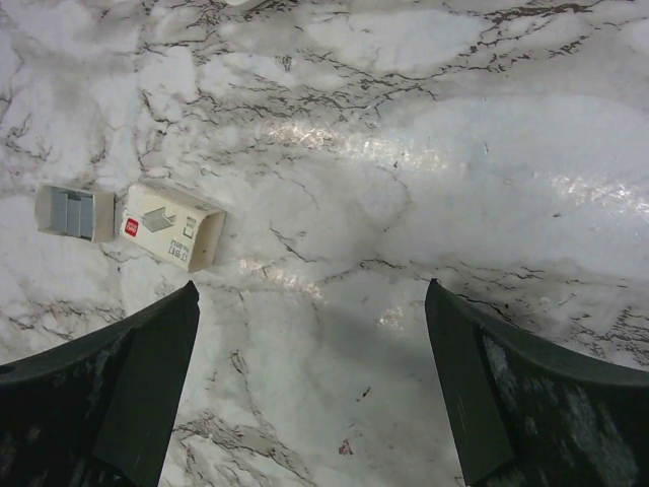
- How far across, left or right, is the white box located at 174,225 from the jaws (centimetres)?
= left: 7.0
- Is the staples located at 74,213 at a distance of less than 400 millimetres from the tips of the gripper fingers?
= Yep.
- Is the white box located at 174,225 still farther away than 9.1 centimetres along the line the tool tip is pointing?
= Nope.
